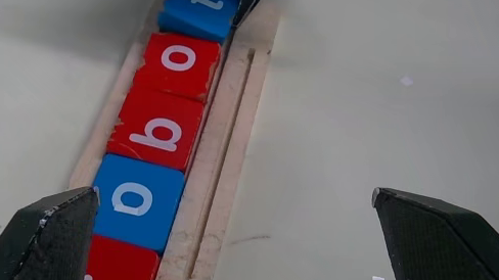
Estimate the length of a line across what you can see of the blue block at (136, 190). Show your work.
True size ≈ 3.0 cm
Opposite edges: (121, 240), (145, 162)
Apparent size = √((145 - 121)² + (240 - 162)²) = 82 px
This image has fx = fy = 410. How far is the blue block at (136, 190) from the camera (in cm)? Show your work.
Distance = focal length · true size / apparent size = 410 · 3.0 / 82 = 15.0 cm
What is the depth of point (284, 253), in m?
0.143
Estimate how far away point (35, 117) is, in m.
0.161
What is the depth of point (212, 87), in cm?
17.2
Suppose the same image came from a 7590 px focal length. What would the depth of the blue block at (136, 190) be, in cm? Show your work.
Distance = focal length · true size / apparent size = 7590 · 3.0 / 82 = 277.7 cm
